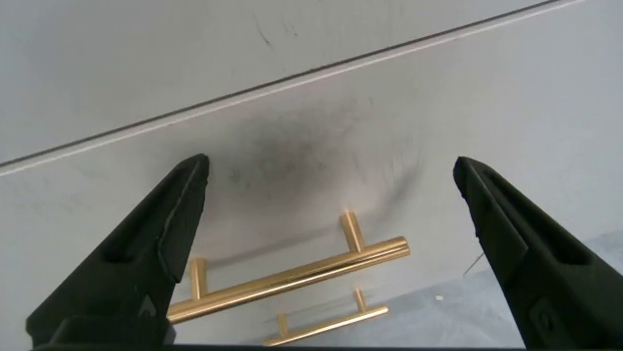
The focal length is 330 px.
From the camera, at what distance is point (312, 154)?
0.512 feet

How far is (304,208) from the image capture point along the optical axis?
183mm

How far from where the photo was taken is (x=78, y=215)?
0.492 ft

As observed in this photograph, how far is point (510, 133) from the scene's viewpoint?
0.180 m

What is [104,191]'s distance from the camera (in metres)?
0.143

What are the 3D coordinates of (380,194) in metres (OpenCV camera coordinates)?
(0.040, 0.011, 0.191)

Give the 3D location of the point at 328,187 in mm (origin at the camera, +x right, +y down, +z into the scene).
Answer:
(9, 6, 175)

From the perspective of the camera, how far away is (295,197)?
0.175 meters

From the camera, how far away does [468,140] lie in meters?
0.176

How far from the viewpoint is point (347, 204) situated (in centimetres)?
19.0

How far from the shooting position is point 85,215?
5.94 inches

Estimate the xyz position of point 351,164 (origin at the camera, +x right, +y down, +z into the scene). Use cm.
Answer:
(2.0, -0.5, 16.8)
